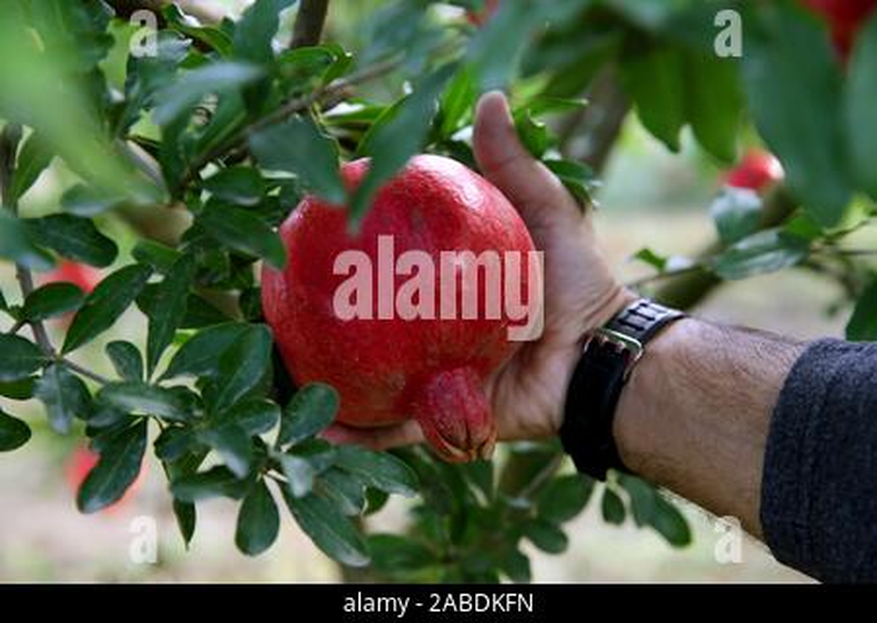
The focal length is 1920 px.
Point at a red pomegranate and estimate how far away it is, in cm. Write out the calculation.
Pixel: (398, 343)
Endpoints: (394, 180), (449, 460)
Apparent size = √((449 - 394)² + (460 - 180)²) = 285 px
Physical size ≈ 10.6 cm
Distance = focal length · physical size / apparent size = 1920 · 10.6 / 285 = 71.4 cm
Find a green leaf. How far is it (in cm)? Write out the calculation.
Pixel: (800, 108)
Endpoints: (774, 6), (831, 224)
Apparent size = √((831 - 774)² + (224 - 6)²) = 225 px
Physical size ≈ 6.0 cm
Distance = focal length · physical size / apparent size = 1920 · 6.0 / 225 = 51.2 cm
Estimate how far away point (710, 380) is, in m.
0.867
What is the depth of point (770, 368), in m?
0.841
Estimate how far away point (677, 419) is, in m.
0.864
